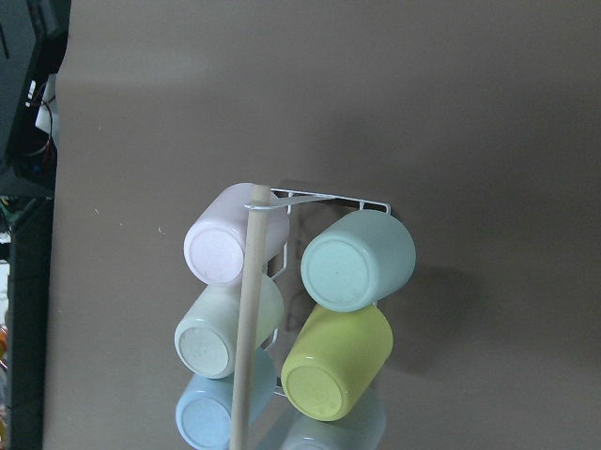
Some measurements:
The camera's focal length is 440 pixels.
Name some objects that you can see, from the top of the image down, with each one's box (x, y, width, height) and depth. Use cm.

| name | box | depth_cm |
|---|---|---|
| white cup | [184, 183, 105, 103] | 32.8 |
| light blue cup | [300, 210, 116, 102] | 28.6 |
| white cup | [175, 275, 109, 104] | 34.0 |
| yellow cup | [282, 305, 111, 116] | 30.9 |
| light blue cup | [176, 349, 100, 101] | 34.9 |
| light blue cup | [256, 389, 130, 61] | 34.4 |

